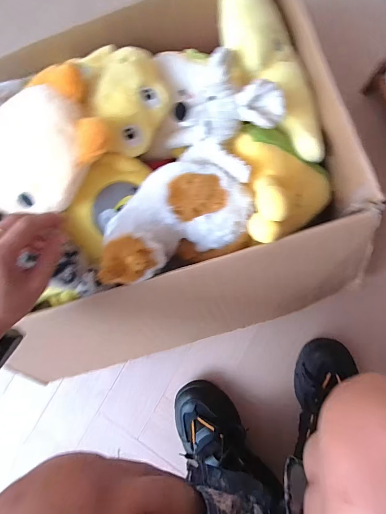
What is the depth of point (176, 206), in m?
0.380
